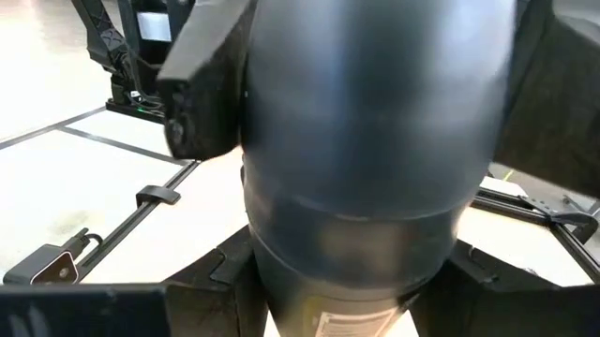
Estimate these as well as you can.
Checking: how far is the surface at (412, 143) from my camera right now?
The surface at (412, 143) sits about 4.5 cm away.

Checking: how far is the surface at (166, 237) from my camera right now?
The surface at (166, 237) sits about 40.9 cm away.

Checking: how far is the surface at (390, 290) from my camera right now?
The surface at (390, 290) sits about 6.3 cm away.

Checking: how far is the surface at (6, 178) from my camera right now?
The surface at (6, 178) sits about 161.8 cm away.

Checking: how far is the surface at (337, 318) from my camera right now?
The surface at (337, 318) sits about 6.9 cm away.

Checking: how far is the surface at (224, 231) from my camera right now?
The surface at (224, 231) sits about 44.0 cm away.

